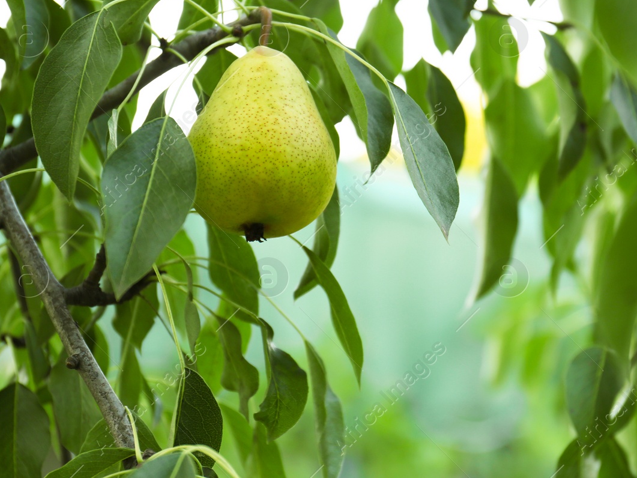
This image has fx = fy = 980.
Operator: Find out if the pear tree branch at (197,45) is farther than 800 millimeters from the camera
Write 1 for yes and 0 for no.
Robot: 0
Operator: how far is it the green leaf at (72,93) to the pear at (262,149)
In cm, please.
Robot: ~8.6 centimeters
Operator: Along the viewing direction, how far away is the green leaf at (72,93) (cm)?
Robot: The camera is 42.6 centimeters from the green leaf at (72,93).
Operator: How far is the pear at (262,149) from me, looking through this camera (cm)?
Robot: It's about 44.8 centimeters away.
